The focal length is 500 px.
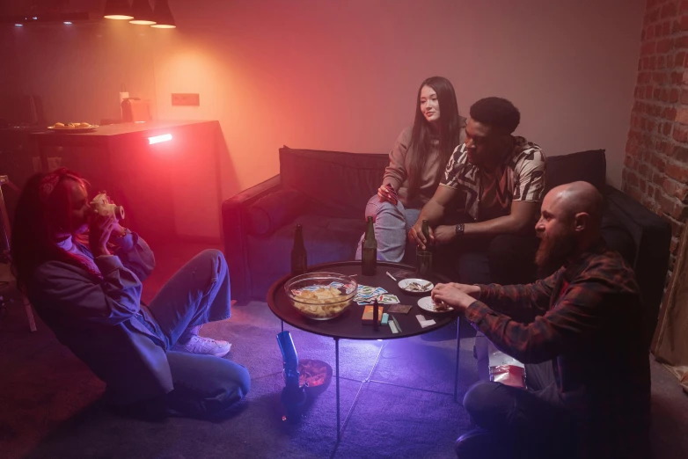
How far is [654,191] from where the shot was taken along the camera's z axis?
8.92ft

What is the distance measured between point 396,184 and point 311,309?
1.48 metres

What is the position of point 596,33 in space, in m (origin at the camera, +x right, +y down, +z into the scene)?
(1.58, -1.22, 3.14)

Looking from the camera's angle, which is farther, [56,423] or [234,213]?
[234,213]

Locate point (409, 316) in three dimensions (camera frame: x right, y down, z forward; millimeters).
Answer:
(249, 330, 1914)

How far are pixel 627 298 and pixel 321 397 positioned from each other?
1.29 meters

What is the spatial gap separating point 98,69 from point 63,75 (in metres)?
0.44

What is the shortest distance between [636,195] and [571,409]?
2.07 m

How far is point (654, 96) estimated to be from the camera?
111 inches

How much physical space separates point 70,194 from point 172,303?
0.63 metres

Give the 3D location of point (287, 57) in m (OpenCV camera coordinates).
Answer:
(-0.41, -1.26, 3.67)

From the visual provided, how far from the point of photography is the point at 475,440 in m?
1.66

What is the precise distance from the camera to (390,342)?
102 inches

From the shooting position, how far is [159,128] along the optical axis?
11.7ft

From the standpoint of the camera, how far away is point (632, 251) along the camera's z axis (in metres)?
2.38

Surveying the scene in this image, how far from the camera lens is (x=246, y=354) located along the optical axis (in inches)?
98.1

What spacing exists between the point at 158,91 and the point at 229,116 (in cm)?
64

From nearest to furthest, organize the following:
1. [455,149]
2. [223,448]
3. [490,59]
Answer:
1. [223,448]
2. [455,149]
3. [490,59]

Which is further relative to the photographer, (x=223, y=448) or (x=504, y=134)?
(x=504, y=134)

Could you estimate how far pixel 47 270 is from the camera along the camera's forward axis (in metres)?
1.61

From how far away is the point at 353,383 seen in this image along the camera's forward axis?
2.23 m

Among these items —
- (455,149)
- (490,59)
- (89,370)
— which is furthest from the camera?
(490,59)

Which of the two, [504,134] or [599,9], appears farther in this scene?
[599,9]
